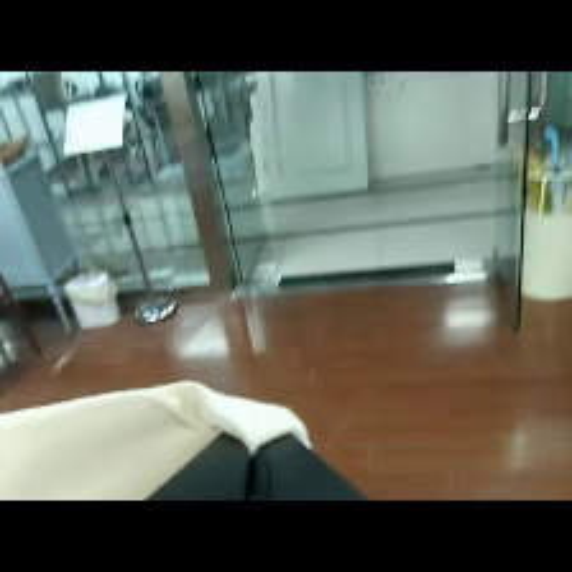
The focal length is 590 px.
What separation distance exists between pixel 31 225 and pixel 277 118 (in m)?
1.356

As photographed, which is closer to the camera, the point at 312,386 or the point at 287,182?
the point at 312,386

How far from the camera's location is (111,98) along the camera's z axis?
2.710 meters

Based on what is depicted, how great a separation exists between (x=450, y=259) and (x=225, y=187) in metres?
1.120

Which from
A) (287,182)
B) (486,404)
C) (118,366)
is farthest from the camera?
(287,182)

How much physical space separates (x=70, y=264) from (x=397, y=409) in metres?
1.935

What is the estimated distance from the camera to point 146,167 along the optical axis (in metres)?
2.853

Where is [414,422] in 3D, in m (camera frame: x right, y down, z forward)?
(0.523, 0.326, 1.833)

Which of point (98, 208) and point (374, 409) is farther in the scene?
point (98, 208)

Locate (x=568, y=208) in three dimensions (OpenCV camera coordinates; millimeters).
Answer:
(1176, -406, 2161)

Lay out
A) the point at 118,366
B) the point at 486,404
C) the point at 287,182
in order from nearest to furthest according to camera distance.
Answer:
the point at 486,404
the point at 118,366
the point at 287,182

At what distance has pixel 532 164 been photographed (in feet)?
6.973

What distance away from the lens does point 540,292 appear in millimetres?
2364

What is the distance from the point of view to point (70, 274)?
3.068m

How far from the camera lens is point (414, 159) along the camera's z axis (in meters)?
3.144

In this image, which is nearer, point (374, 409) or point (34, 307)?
point (374, 409)

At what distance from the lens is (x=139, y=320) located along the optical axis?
2752mm

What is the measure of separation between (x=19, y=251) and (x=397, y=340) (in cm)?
181.7

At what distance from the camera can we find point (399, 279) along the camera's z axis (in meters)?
2.609

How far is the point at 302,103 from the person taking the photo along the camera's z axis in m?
3.020

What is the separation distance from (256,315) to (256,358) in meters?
0.343

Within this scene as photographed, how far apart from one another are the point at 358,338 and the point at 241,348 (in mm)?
473

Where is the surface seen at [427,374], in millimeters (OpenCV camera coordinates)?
(622, 193, 2026)
